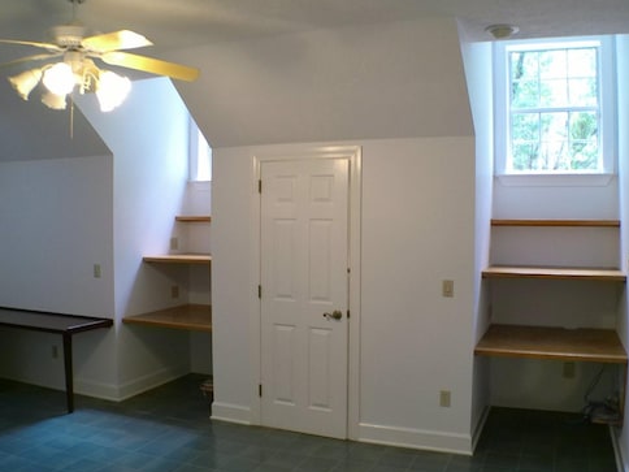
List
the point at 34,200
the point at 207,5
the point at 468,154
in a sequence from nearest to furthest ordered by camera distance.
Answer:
the point at 207,5 → the point at 468,154 → the point at 34,200

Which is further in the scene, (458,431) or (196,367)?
(196,367)

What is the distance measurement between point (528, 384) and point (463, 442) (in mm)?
1185

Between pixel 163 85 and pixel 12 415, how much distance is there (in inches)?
125

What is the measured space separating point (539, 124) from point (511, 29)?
1.78m

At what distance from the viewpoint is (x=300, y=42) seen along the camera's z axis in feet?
11.1

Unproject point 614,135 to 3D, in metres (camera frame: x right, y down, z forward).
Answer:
(2.41, -0.80, 4.44)

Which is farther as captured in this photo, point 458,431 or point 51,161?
point 51,161

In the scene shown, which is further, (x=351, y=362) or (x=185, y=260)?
(x=185, y=260)

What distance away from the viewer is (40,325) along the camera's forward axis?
478 centimetres

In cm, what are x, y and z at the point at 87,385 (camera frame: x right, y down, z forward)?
(-205, 136, 516)

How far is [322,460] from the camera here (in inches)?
145

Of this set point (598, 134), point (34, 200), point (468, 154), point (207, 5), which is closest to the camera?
point (207, 5)

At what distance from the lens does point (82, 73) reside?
8.74 ft

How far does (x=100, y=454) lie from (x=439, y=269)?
2627mm

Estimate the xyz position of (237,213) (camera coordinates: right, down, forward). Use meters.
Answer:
(-0.60, -0.17, 4.37)

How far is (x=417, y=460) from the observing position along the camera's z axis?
3.65m

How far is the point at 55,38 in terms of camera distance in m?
2.58

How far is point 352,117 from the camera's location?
3795 millimetres

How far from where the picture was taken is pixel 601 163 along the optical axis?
14.8ft

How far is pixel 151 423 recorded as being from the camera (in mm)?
4442

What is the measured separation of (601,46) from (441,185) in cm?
202

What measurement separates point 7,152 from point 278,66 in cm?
322
